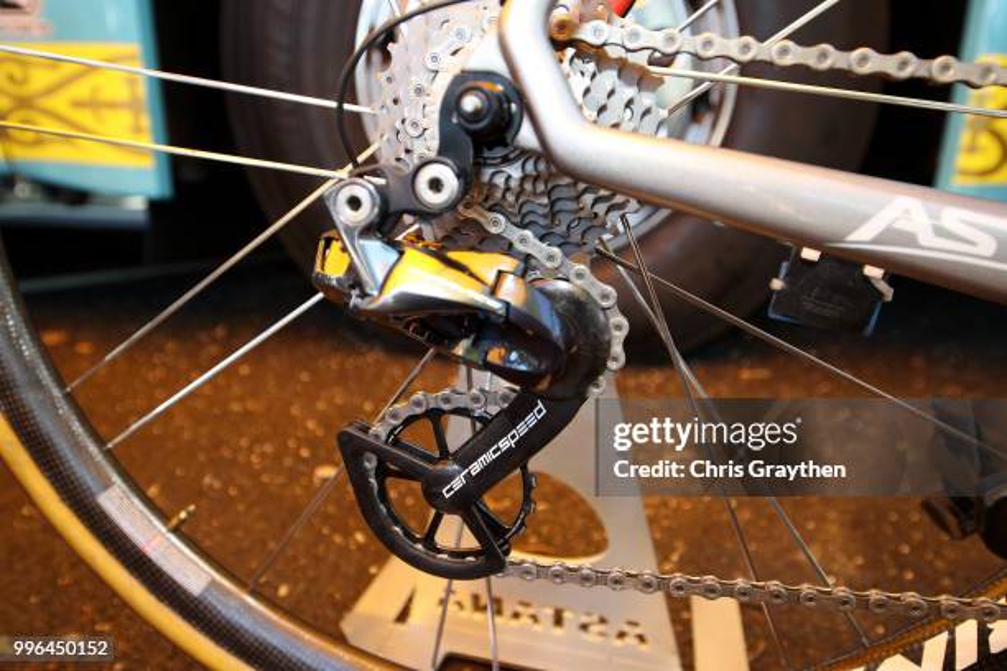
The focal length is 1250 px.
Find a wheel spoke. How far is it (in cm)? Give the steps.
Position in the image: (695, 407)
Opposite edges: (622, 219), (863, 643)
Apparent span = sqrt((863 - 622)**2 + (643 - 219)**2) = 488 px
True span ~ 23.0 cm
Distance from the camera = focal length * true span / apparent span = 1250 * 23.0 / 488 = 58.9 cm
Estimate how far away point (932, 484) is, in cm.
58.9
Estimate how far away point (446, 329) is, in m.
0.485
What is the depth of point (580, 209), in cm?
49.9
